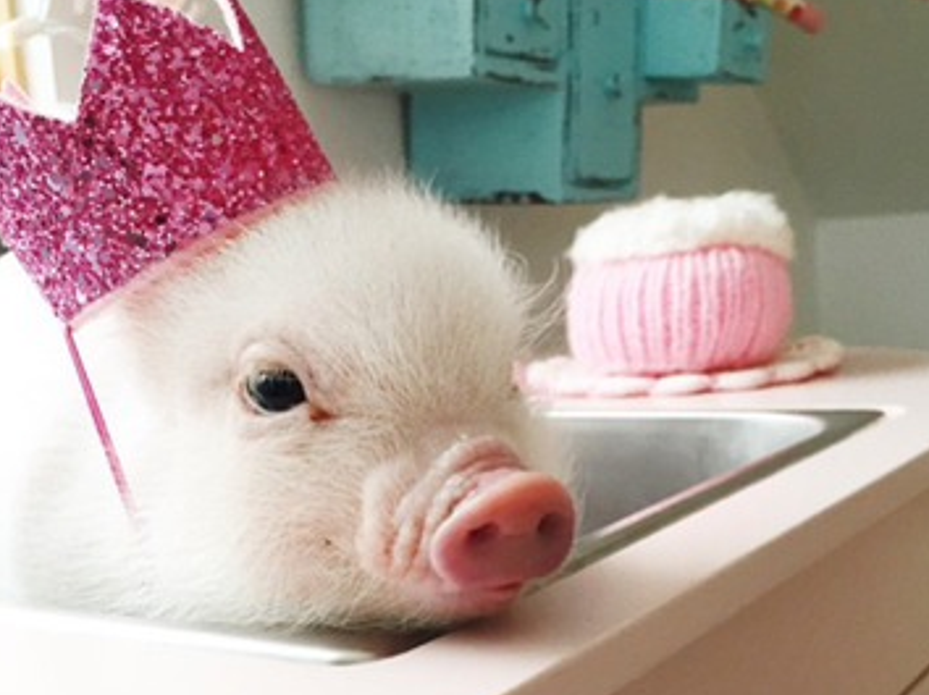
Q1. the depth at the knitted cupcake? Tell me briefly.
A1. Roughly 763 millimetres from the viewpoint.

Q2. Seen from the camera, which is farther off, the scalloped pink base or the surface at (106, 410)? Answer in a sentence.
A2. The scalloped pink base is further away.

Q3. Let me know the depth of the piglet @ (255, 431). Tell me briefly.
A3. Close to 484 millimetres.

Q4. Calculate the distance from the scalloped pink base @ (641, 386) to the knitted cupcake @ (681, 287). Tell me briefly.
A4. Around 39 millimetres, point to point.

Q5. How far away from the viewer does the surface at (250, 405) sit? Tell me briefly.
A5. 486 millimetres, roughly.

Q6. Please report the distance between the lens and the surface at (397, 434). Answer in a sentence.
A6. That's 480 millimetres.

